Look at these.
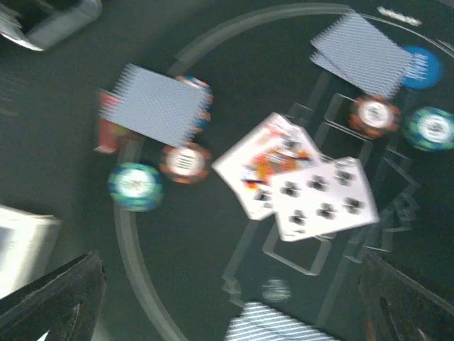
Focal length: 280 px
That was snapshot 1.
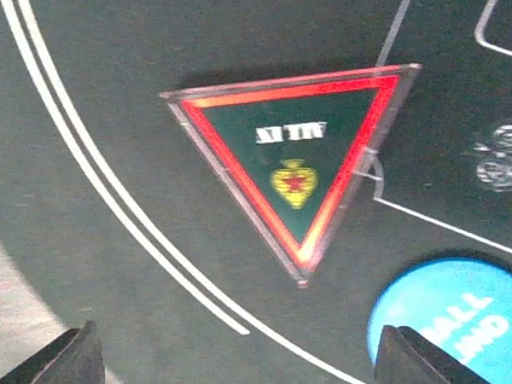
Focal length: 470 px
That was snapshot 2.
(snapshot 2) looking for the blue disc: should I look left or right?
right
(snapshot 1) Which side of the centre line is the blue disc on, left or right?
right
